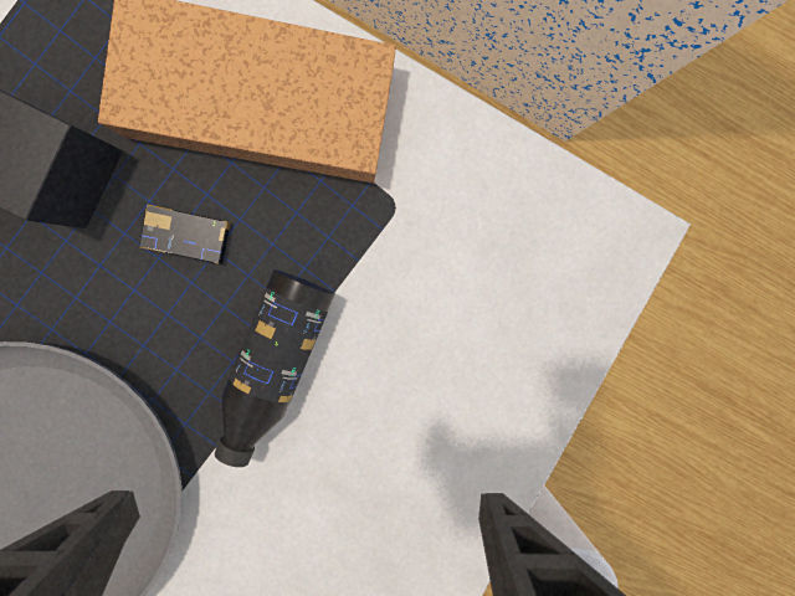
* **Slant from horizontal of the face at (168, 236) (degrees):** 0
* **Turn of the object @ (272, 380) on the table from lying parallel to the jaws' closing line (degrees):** 67
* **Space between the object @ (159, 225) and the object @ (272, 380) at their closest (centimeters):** 4.9
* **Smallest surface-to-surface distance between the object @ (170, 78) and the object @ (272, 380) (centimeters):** 8.9
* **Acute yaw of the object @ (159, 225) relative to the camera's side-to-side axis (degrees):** 12
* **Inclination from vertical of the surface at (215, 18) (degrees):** 90
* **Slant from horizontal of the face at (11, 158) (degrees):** 0
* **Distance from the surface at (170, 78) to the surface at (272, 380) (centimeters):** 24.4
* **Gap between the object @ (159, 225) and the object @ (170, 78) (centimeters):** 5.3
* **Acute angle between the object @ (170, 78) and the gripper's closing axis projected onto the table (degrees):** 9
